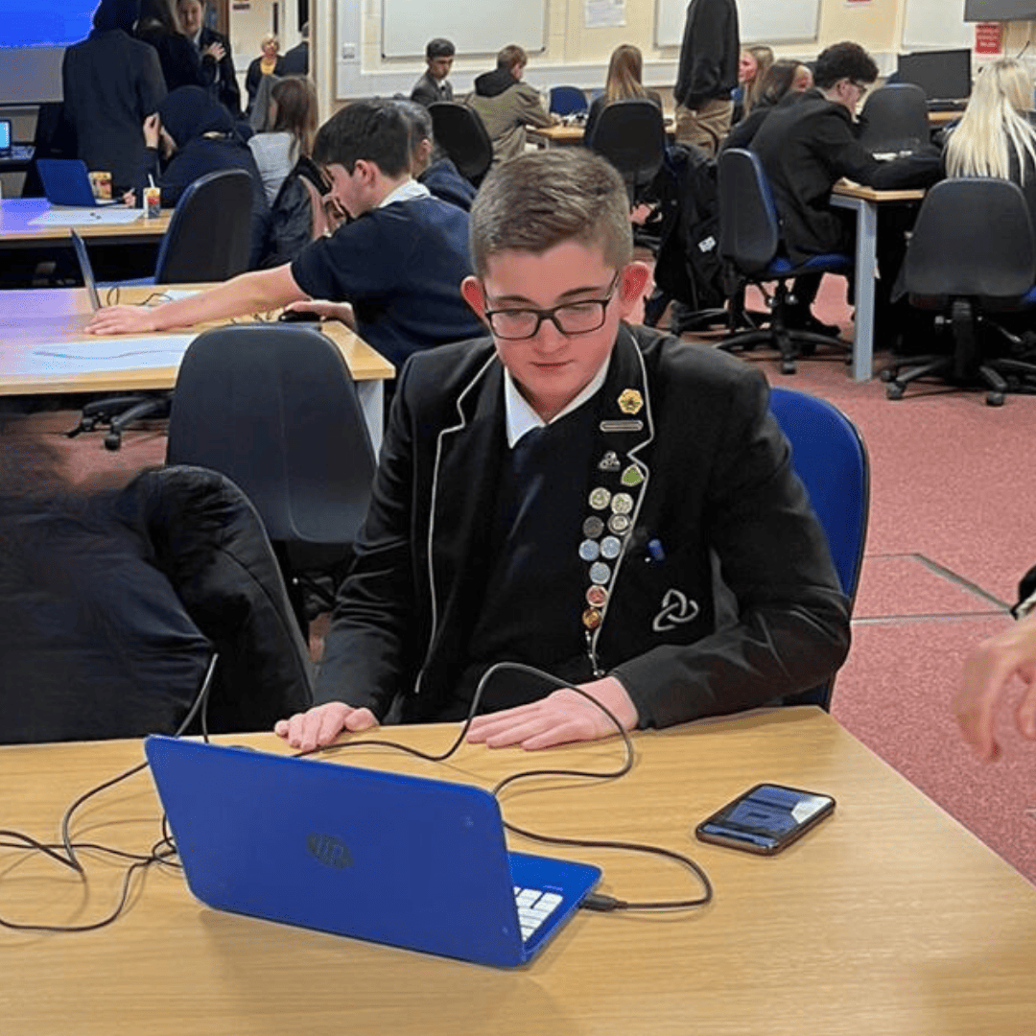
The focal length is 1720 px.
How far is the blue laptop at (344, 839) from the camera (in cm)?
129.3
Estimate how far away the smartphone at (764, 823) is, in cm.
152.6
